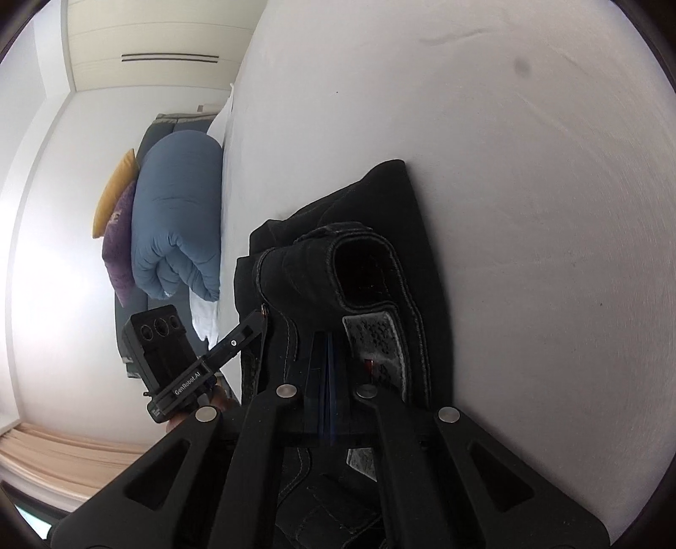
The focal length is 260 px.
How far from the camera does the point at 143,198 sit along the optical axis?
2.405 ft

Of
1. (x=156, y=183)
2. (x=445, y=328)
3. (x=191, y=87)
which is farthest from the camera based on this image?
(x=191, y=87)

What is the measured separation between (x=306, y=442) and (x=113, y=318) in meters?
1.963

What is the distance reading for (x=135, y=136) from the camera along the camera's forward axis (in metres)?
1.509

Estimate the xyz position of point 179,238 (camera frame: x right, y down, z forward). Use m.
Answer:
(-0.471, -0.096, 0.702)

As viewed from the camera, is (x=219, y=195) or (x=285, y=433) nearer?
(x=285, y=433)

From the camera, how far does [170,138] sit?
84.0 centimetres

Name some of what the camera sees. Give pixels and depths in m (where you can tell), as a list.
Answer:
- pants [372, 237]: 0.102 m
- grey label [372, 334]
- purple cushion [120, 248]: 0.750 m
- blue duvet [176, 219]: 0.699 m
- yellow cushion [113, 190]

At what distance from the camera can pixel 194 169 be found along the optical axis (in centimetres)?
80.5

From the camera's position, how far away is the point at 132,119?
148.5 cm

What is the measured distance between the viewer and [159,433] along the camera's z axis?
1.287 m

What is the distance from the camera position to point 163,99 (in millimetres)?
1657

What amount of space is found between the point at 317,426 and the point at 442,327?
59mm

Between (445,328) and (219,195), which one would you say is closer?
(445,328)

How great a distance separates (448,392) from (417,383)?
1.5 centimetres

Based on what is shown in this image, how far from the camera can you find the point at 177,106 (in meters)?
1.740

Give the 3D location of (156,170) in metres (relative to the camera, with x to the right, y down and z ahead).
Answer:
(-0.652, -0.368, 0.754)

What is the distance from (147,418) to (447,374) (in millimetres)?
2061
